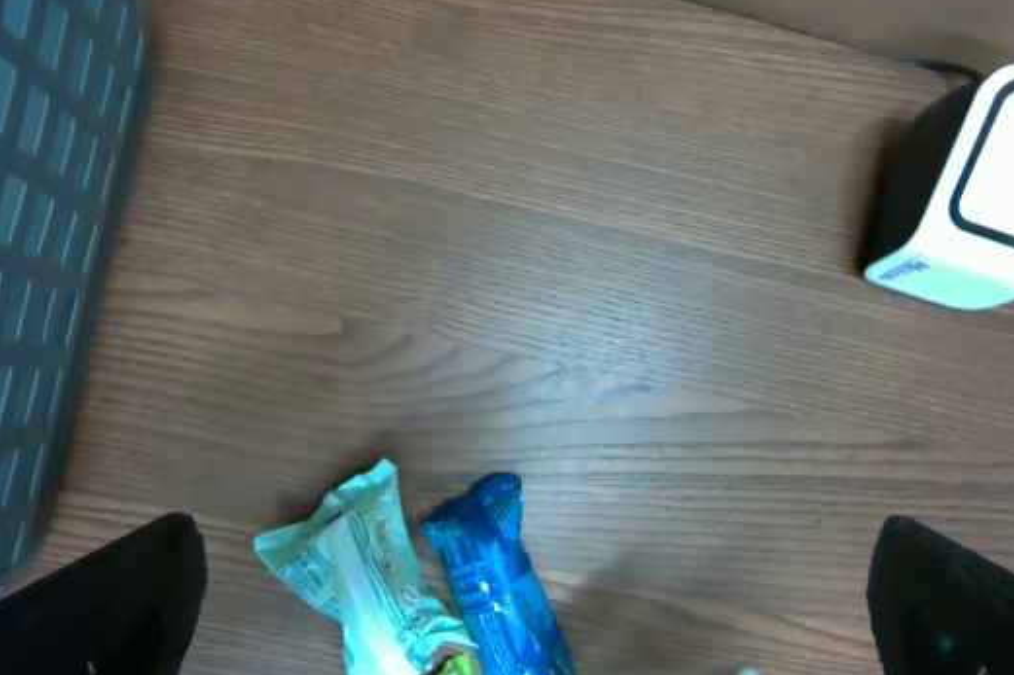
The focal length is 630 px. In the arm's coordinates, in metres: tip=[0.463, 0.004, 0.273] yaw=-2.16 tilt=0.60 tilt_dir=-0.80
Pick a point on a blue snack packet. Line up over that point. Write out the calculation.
Blue snack packet: pixel (471, 530)
Spot straight below the gripper: (455, 446)
Gap right in the picture ≈ 0.009 m
Gap up in the picture ≈ -0.042 m
Picture right, in the arm's axes = (cos(yaw), sin(yaw)) = (cos(-2.16), sin(-2.16)) = (-0.556, -0.831)
Picture up, in the arm's axes = (-sin(yaw), cos(yaw)) = (0.831, -0.556)
Move = gap right * picture right + gap up * picture up = 0.009 * (-0.556, -0.831) + (-0.042) * (0.831, -0.556) = (-0.040, 0.016) m
New position = tip + move = (0.463, 0.004) + (-0.040, 0.016) = (0.423, 0.020) m
Length of the move = sqrt((-0.040)^2 + 0.016^2) = 0.043 m
Lined up to begin with (within 0.02 m)? 0.043 >= 0.02, so no
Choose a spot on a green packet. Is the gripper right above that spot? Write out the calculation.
Green packet: pixel (341, 557)
Spot straight below the gripper: (455, 446)
Gap right in the picture ≈ -0.056 m
Gap up in the picture ≈ -0.053 m
Picture right, in the arm's axes = (cos(yaw), sin(yaw)) = (cos(-2.16), sin(-2.16)) = (-0.556, -0.831)
Picture up, in the arm's axes = (-sin(yaw), cos(yaw)) = (0.831, -0.556)
Move = gap right * picture right + gap up * picture up = -0.056 * (-0.556, -0.831) + (-0.053) * (0.831, -0.556) = (-0.013, 0.076) m
New position = tip + move = (0.463, 0.004) + (-0.013, 0.076) = (0.450, 0.080) m
Length of the move = sqrt((-0.013)^2 + 0.076^2) = 0.077 m
Lined up (within 0.02 m)? 0.077 >= 0.02, so no
